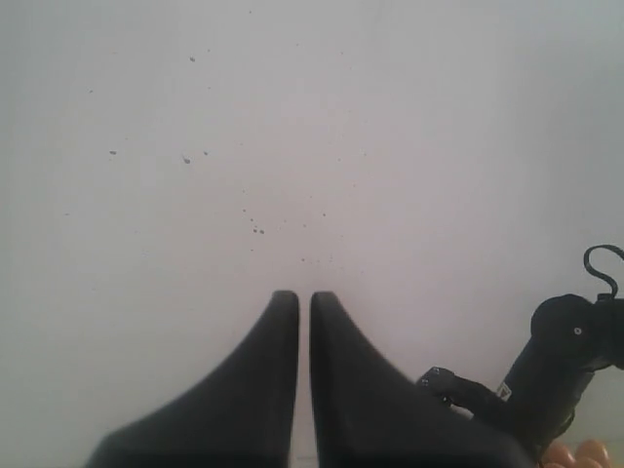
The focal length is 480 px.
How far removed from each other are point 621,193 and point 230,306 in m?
0.581

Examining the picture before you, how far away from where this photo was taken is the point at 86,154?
0.531 m

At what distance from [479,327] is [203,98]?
1.567ft

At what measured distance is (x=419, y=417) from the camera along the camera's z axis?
5.9 cm

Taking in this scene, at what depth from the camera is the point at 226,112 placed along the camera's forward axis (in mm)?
564

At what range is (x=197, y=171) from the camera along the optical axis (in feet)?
1.847

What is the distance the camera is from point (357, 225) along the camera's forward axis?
0.622 metres

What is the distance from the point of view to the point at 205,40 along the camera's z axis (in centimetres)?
55.3

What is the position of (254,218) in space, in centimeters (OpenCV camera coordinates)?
(-6.8, 0.8, 58.9)

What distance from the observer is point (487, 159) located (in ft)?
2.145

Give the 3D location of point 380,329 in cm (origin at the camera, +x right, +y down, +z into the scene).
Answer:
(9.4, 15.5, 63.8)

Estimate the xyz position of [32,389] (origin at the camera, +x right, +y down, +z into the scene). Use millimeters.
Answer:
(-306, 195, 534)

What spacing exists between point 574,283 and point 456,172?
251 mm

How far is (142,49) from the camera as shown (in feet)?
1.762

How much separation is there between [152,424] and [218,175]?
521 millimetres

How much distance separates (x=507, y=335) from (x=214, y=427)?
708 mm

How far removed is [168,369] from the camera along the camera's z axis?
577 mm

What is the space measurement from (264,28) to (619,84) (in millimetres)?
514
